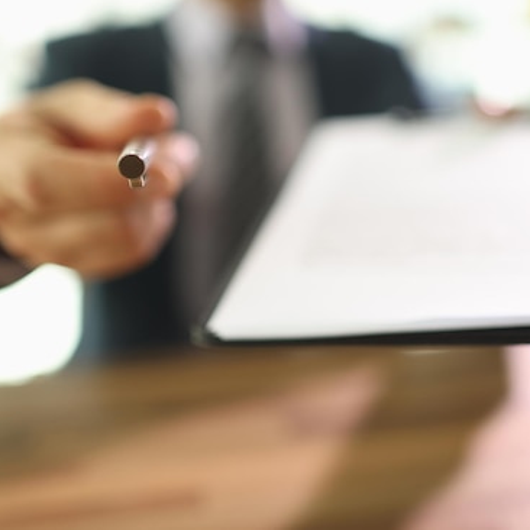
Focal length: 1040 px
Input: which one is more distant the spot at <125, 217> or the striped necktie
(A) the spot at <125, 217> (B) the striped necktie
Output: (B) the striped necktie
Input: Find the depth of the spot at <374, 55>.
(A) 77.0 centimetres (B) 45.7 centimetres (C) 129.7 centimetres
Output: (C) 129.7 centimetres
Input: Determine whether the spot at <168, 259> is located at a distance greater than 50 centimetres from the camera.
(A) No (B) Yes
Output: (B) Yes
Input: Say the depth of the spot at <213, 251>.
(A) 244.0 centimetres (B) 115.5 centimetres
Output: (B) 115.5 centimetres
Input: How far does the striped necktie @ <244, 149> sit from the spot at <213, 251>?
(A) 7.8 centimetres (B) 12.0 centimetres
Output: (B) 12.0 centimetres
